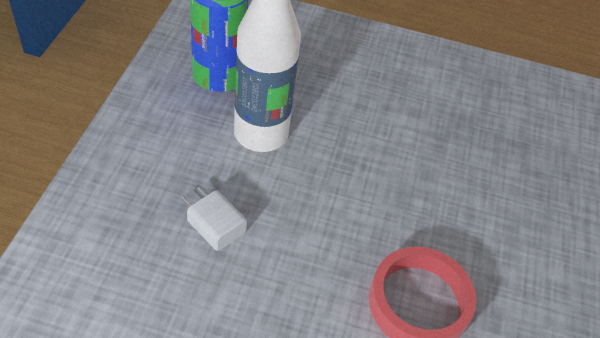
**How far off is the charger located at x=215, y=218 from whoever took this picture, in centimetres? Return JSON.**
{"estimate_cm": 64.6}

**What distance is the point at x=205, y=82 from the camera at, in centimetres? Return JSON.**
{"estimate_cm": 77.0}

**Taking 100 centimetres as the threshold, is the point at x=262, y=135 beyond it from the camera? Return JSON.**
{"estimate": false}

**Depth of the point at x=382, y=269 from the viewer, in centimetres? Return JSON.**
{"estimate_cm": 63.1}

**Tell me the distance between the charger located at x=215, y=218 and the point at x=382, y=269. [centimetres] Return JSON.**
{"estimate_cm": 16.2}

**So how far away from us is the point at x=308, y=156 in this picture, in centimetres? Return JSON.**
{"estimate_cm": 73.8}

